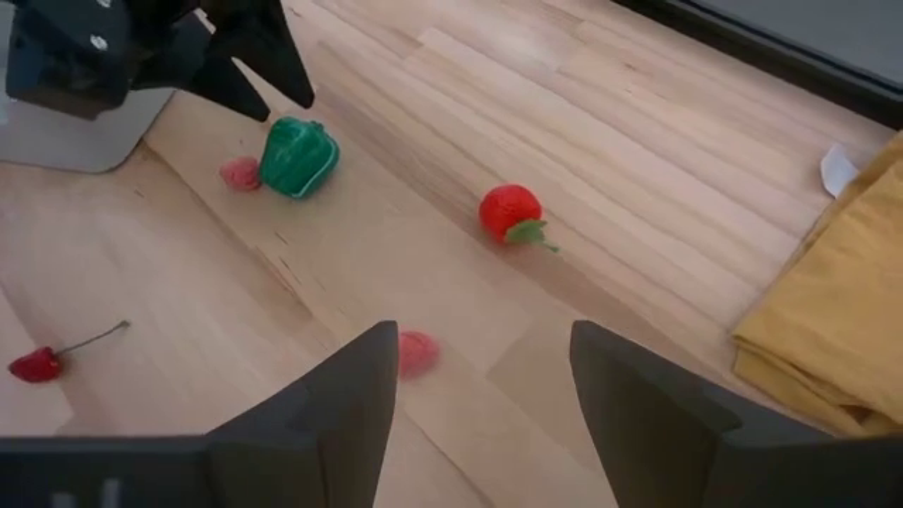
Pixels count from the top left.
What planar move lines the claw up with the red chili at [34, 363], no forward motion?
Left: 26.3 cm, then down: 10.3 cm
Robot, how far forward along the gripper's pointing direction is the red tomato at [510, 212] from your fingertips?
Around 18.5 cm
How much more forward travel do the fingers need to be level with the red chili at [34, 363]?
Around 14.1 cm
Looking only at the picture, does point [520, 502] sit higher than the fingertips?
No
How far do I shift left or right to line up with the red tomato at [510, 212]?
Right: 2.8 cm
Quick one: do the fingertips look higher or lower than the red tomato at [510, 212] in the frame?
Lower
